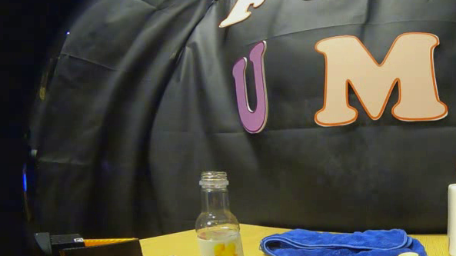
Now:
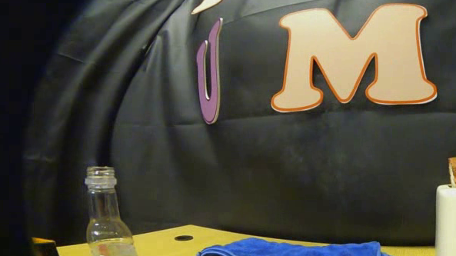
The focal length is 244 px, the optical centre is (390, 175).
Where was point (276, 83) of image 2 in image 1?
[316, 101]
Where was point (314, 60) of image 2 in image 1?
[348, 83]
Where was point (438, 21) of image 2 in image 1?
[448, 47]
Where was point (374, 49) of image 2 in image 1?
[397, 75]
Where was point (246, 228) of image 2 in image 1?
[284, 223]
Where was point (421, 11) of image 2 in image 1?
[434, 39]
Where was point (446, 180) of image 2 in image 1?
[455, 180]
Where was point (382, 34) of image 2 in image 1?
[403, 62]
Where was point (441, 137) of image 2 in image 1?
[450, 146]
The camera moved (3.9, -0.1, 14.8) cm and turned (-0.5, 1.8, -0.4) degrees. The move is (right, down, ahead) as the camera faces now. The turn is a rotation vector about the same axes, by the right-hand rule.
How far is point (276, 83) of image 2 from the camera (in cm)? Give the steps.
Same point in image 1: (316, 101)
Lens distortion: too large to triangulate
Depth by eye ≈ 52.9 cm
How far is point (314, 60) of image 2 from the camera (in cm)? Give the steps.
Same point in image 1: (348, 83)
Lens distortion: too large to triangulate
Depth by eye ≈ 51.3 cm
